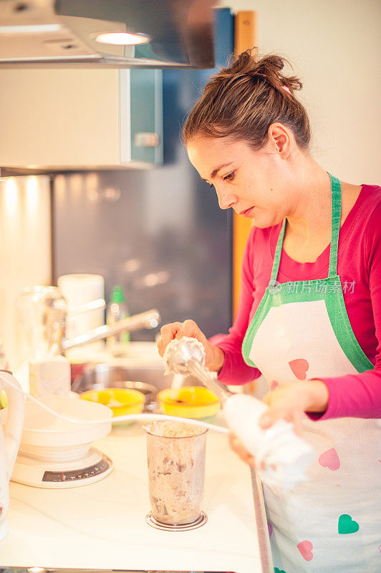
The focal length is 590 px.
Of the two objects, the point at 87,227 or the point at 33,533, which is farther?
the point at 87,227

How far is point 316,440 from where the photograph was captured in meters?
1.17

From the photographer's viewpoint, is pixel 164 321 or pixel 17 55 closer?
pixel 17 55

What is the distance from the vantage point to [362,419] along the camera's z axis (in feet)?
3.77

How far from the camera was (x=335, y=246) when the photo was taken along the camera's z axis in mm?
1103

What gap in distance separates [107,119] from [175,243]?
0.75 meters

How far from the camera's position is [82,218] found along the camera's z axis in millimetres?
2334

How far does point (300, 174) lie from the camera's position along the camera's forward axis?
44.2 inches

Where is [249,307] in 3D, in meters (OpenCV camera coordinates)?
(0.14, 0.05, 1.36)

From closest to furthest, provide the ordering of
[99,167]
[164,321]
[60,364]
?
[60,364], [99,167], [164,321]

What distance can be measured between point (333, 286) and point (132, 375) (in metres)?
1.04

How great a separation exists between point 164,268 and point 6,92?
965 millimetres

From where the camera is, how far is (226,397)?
0.75 m

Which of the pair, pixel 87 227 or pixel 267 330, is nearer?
pixel 267 330

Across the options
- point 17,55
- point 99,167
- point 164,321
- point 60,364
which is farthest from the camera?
point 164,321

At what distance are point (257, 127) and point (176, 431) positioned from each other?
1.81 feet

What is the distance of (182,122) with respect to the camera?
2248 millimetres

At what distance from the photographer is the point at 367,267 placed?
104cm

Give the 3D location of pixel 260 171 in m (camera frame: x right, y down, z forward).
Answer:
(0.13, -0.21, 1.07)

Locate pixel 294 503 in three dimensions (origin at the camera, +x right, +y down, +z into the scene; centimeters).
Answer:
(21, 43, 118)

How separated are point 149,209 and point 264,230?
1057mm

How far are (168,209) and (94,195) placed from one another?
296 millimetres

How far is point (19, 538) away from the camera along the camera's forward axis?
0.93 meters
